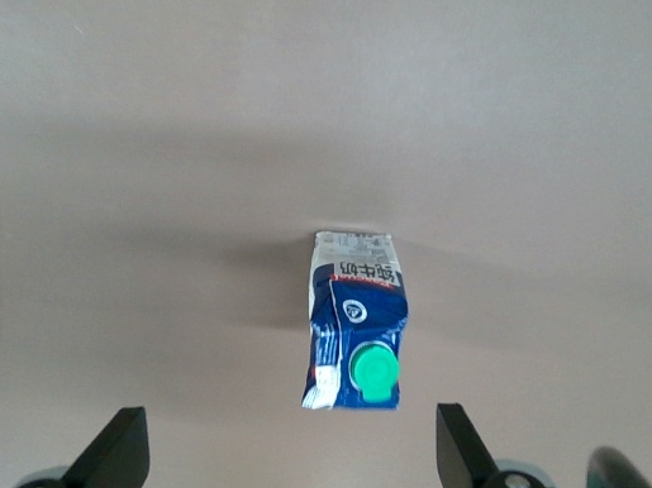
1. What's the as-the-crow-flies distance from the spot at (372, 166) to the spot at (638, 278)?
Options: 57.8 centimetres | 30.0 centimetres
30.0 centimetres
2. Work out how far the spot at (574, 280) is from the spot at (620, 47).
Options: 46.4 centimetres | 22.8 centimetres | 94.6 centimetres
22.8 centimetres
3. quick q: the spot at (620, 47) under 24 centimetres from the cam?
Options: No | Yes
No
